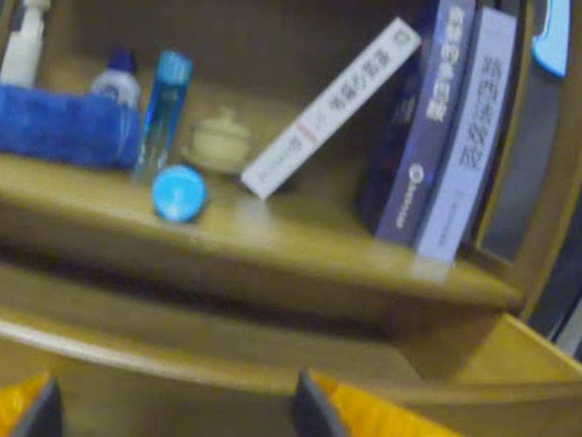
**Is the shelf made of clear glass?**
No, it appears to be wooden.

**Which is further off, the blue cloth @ (41,122) or the small cream jar @ (221,138)?**
The small cream jar

**How much distance separates the camera from the blue round cap @ (179,193)?**
~27.7 cm

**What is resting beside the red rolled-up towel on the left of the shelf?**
The towel is blue; bottles are beside it.

**From this vantage point, how far off is the blue bottle @ (166,102)?**
~51.5 cm

**Could you tell me how far apart the blue cloth @ (41,122) and the blue bottle @ (166,102) really are?**
~19.8 cm

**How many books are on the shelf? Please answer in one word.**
Three

